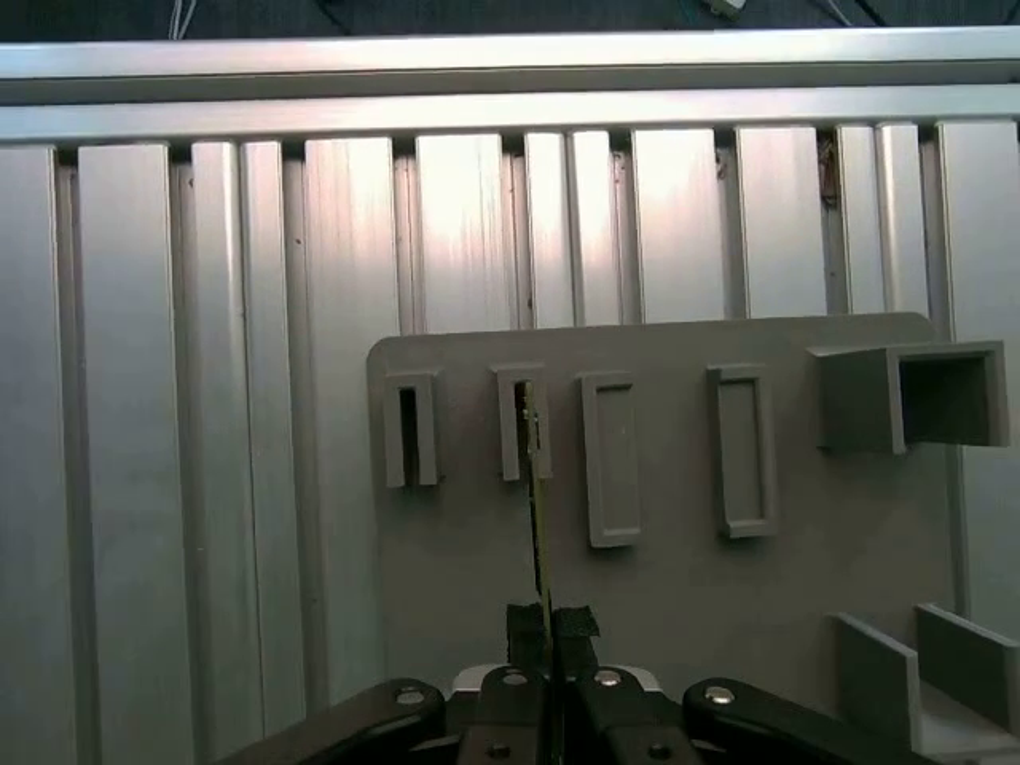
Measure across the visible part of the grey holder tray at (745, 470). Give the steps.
True size ≈ 20.6 cm
Edges: (380, 553), (948, 534)
Apparent size = √((948 − 380)² + (553 − 534)²) = 568 px
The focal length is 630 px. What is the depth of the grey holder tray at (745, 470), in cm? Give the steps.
Distance from the camera = focal length × true size / apparent size = 630 × 20.6 / 568 = 22.8 cm
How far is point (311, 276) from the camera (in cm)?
22.7
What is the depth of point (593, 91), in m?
0.23
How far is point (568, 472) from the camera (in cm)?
22.0
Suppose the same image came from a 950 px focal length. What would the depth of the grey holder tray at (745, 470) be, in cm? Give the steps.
Distance from the camera = focal length × true size / apparent size = 950 × 20.6 / 568 = 34.5 cm
